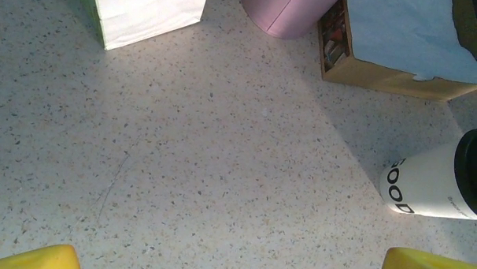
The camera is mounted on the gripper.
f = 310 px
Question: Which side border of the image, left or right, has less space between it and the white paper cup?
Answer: right

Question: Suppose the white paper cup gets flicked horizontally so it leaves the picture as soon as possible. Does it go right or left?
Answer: right

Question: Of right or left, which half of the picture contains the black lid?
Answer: right

